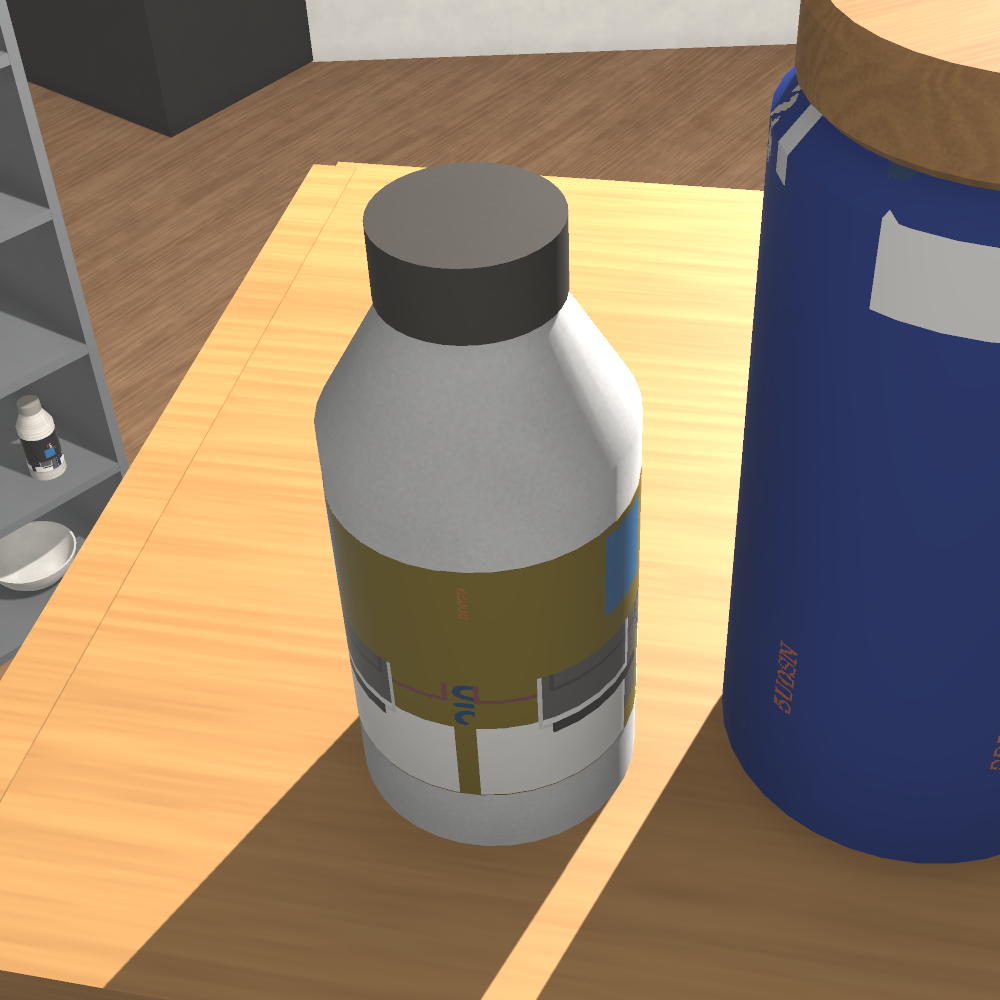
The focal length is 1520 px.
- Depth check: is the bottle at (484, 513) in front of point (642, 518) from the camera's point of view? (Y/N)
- Y
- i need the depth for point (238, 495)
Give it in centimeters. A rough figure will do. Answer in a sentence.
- Point (238, 495) sits 36 cm from the camera.
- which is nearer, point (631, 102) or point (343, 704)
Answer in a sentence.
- Depth-wise, of point (631, 102) and point (343, 704), the nearer is point (343, 704).
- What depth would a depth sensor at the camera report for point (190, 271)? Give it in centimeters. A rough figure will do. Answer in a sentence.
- Judging by eye, point (190, 271) is 287 cm from the camera.
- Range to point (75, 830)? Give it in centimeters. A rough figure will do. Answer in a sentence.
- The estimated depth of point (75, 830) from the camera is 29 cm.
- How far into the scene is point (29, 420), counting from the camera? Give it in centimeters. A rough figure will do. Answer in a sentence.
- Looking through the camera, point (29, 420) is about 203 cm away.
